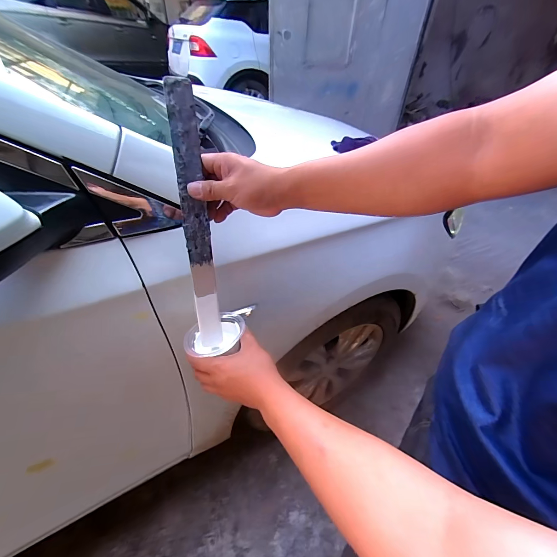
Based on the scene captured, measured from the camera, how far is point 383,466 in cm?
24.1

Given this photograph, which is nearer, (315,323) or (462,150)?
(462,150)

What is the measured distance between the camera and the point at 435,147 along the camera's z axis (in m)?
0.295

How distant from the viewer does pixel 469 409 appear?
26.2cm

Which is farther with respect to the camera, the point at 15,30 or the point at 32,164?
the point at 15,30

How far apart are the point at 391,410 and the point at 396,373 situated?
0.199 m

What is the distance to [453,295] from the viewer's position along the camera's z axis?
177.2 cm

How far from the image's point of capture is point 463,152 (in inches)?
11.03

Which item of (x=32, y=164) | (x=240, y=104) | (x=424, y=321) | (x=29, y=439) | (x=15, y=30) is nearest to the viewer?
(x=32, y=164)

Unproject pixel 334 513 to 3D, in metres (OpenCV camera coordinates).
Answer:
(0.047, 0.197, 0.238)

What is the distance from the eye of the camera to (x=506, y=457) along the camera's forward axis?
23.2 centimetres

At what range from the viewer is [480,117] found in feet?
0.909

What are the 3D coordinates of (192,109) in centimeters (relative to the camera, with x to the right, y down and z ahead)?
(-10.0, -19.6, 33.1)

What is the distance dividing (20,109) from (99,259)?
0.666 feet

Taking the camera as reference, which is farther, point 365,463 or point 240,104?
point 240,104

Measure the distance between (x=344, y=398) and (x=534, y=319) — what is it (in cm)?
112.8

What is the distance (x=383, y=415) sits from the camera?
1.170 metres

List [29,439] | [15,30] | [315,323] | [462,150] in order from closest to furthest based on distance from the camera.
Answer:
[462,150]
[29,439]
[315,323]
[15,30]

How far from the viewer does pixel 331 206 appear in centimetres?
35.0

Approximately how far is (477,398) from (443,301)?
1668 mm

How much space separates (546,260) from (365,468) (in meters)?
0.239

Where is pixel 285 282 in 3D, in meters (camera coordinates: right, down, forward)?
(0.013, 0.009, 0.562)

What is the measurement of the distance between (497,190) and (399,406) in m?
1.152
